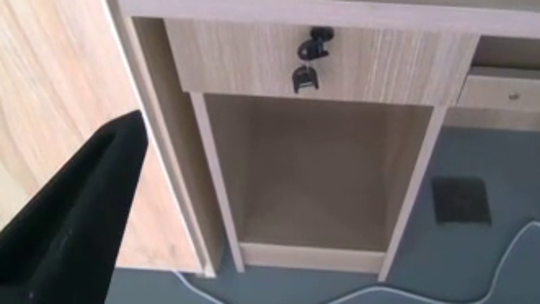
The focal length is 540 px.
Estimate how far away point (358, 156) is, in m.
1.023
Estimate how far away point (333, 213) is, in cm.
95.3
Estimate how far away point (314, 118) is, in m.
1.076
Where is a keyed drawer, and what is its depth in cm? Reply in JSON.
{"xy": [385, 66], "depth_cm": 50.3}
